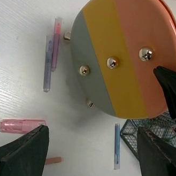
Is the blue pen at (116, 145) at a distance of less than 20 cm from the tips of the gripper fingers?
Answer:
No
